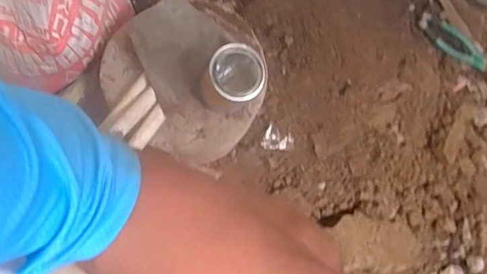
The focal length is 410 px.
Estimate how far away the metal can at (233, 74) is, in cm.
61.6
